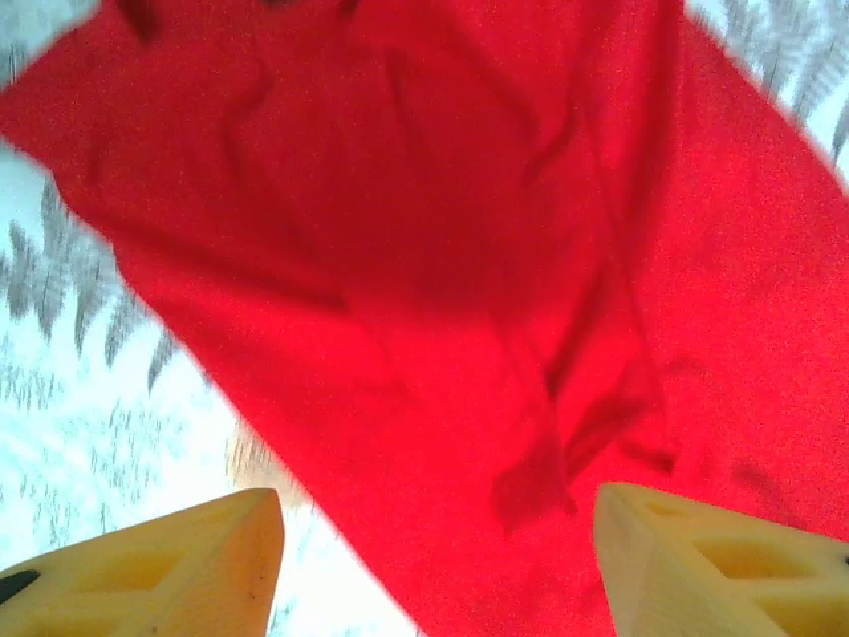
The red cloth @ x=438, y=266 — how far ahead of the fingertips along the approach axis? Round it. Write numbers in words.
twelve centimetres
